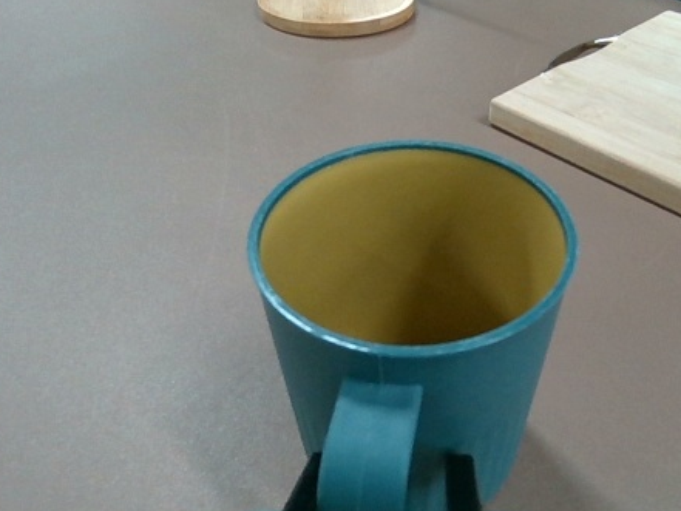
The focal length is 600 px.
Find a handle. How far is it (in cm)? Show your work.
Pixel: (365, 471)
Endpoints: (318, 491), (408, 494)
Span in the image = √((408 - 318)² + (494 - 491)²) = 90 px
Actual span ≈ 1.8 cm
Distance from the camera = focal length · actual span / span in the image = 600 · 1.8 / 90 = 12.0 cm
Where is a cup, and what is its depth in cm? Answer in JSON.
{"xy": [413, 263], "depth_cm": 20.1}
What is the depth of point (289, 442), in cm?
21.6
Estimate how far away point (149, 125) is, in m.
0.376
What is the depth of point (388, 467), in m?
0.120
